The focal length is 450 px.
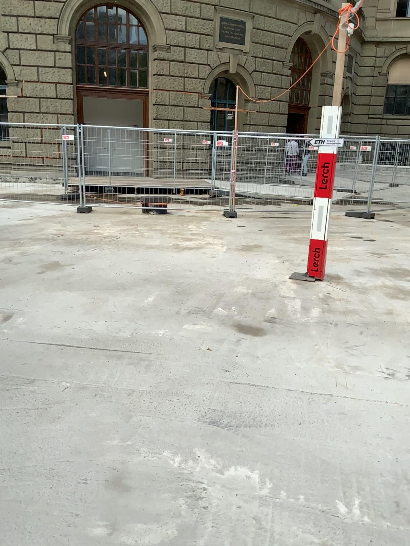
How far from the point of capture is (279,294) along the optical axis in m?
4.90

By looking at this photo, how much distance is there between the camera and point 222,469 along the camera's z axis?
216 cm

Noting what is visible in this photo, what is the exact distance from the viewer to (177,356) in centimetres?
333

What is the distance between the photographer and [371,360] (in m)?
3.38

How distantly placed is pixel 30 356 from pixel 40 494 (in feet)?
4.61

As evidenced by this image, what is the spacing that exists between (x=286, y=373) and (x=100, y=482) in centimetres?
152

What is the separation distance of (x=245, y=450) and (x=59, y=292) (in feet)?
9.51

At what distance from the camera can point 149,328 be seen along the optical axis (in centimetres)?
380

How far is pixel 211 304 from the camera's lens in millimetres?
4449

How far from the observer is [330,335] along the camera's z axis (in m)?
3.86

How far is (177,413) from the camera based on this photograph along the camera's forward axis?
2.59 metres

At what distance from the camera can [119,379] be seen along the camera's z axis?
2.94 meters

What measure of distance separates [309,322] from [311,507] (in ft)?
7.61

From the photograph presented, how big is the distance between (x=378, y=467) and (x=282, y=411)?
1.98ft

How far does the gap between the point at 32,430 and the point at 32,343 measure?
114 cm

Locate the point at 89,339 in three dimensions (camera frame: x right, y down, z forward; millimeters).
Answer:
(-902, 526, 3529)

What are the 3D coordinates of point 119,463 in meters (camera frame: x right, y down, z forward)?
(-0.41, 0.91, 2.17)

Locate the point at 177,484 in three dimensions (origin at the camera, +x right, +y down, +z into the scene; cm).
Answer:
(-13, 96, 205)
